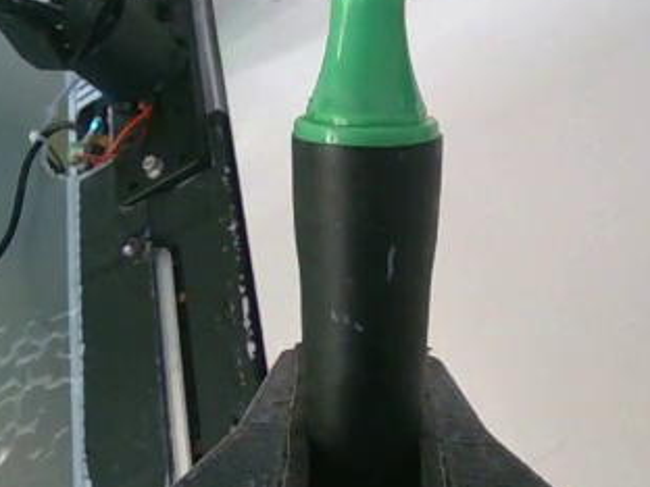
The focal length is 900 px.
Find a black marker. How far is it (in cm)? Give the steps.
Location: (365, 290)
Endpoints: (301, 309), (428, 309)
Size in pixels = 428 - 301 = 127 px
True size ~ 1.4 cm
Depth = focal length * true size / size in pixels = 900 * 1.4 / 127 = 9.9 cm
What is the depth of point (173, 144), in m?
0.57
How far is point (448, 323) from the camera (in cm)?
42.8
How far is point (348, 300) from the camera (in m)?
0.10
